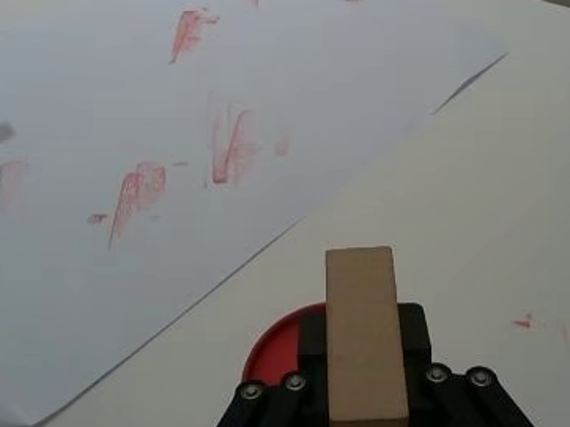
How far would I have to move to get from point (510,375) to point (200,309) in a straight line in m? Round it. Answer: about 0.12 metres
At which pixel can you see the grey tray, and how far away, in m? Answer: no grey tray in this image
